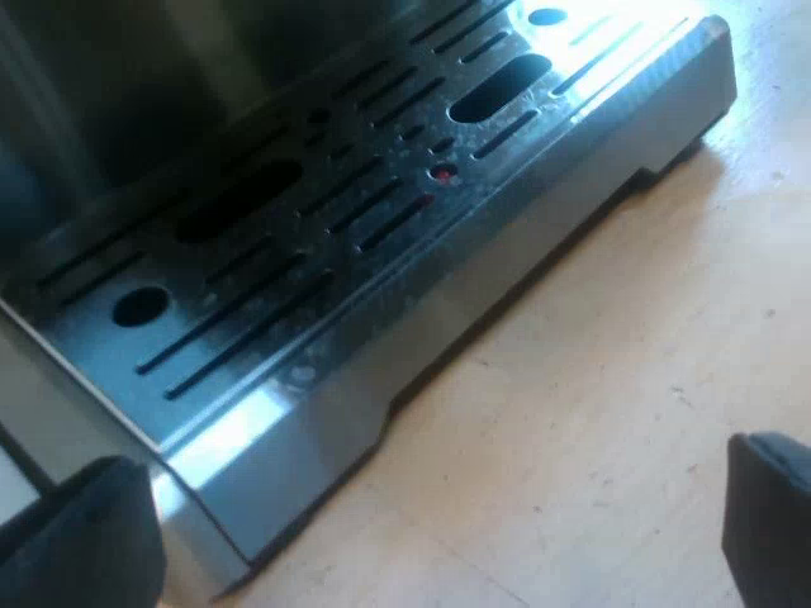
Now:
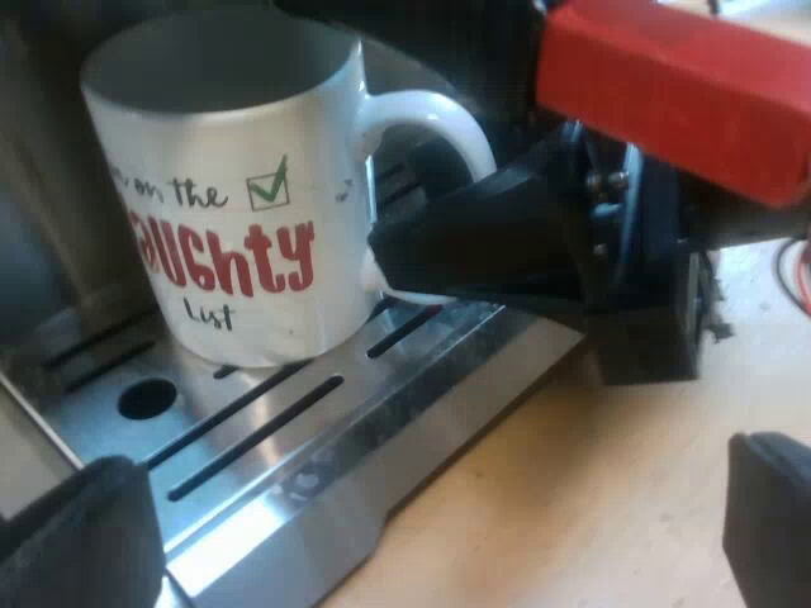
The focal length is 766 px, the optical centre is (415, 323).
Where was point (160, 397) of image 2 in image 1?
[153, 304]
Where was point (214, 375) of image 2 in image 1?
[206, 280]
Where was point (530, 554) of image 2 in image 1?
[538, 436]
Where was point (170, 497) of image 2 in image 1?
[167, 396]
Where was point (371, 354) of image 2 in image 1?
[363, 247]
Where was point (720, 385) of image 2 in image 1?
[731, 258]
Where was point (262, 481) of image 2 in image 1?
[259, 376]
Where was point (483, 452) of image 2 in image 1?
[488, 343]
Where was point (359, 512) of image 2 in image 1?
[360, 403]
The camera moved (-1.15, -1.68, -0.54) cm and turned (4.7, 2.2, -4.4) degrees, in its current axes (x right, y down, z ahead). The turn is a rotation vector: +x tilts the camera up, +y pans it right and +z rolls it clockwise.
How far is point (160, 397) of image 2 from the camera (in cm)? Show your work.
In image 1: (153, 304)
Lens distortion: small
Corrected for the turn = (153, 304) rotated by (-4.7, -2.2, 4.4) degrees = (119, 346)
Disparity in y = 346 - 397 = -51 px
Pixels from centre = 346 - 323 = 23 px
Depth = (focal length * move down - pixels from centre * move ahead) / disparity = (766 * (-1.68) - 23 * (-0.54)) / (-51) = (-1286.88 - (-12.42)) / (-51) = -1274.46 / (-51) = 25.0 cm
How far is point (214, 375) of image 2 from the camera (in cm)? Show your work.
In image 1: (206, 280)
Lens distortion: small
Corrected for the turn = (206, 280) rotated by (-4.7, -2.2, 4.4) degrees = (176, 326)
Disparity in y = 326 - 375 = -49 px
Pixels from centre = 326 - 323 = 3 px
Depth = (focal length * move down - pixels from centre * move ahead) / disparity = (766 * (-1.68) - 3 * (-0.54)) / (-49) = (-1286.88 - (-1.62)) / (-49) = -1285.26 / (-49) = 26.2 cm
